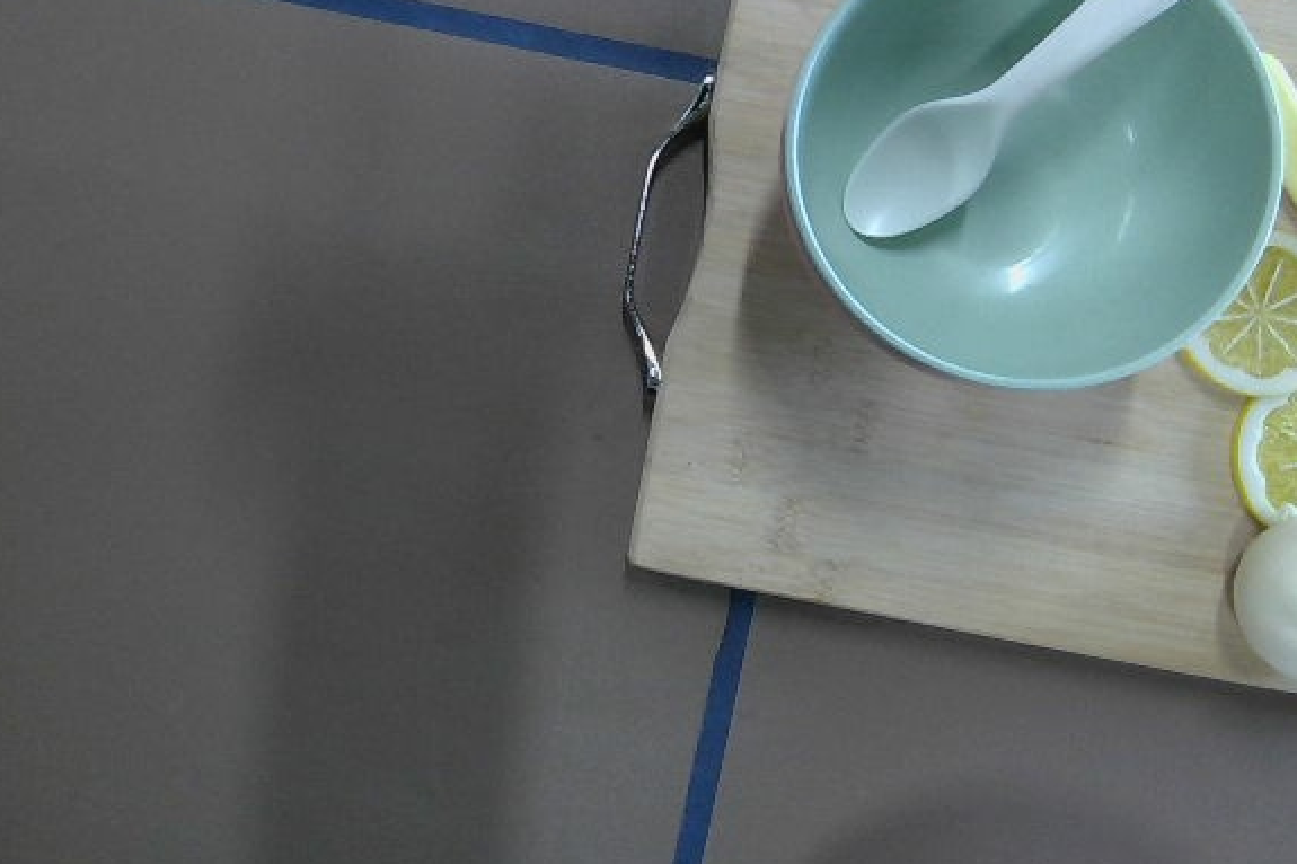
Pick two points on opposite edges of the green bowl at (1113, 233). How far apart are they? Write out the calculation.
Actual size ≈ 13.5 cm
Edges: (831, 18), (1238, 289)
Size in the image = √((1238 − 831)² + (289 − 18)²) = 489 px
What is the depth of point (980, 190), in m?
0.34
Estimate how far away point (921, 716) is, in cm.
36.8
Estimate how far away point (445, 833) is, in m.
0.37
